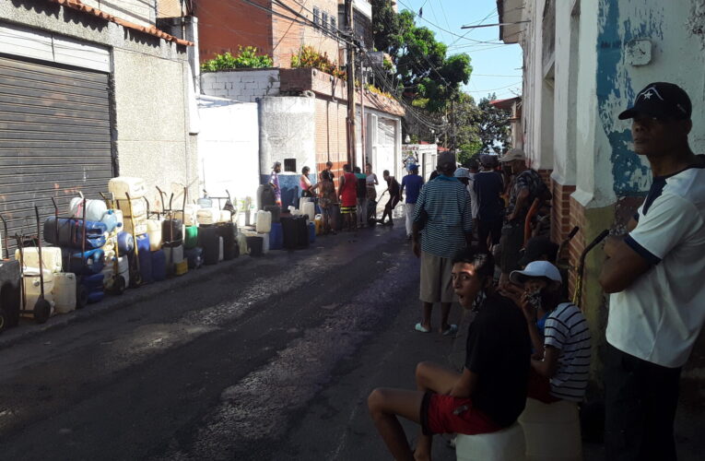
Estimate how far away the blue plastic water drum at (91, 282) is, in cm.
964.8
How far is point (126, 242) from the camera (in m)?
10.44
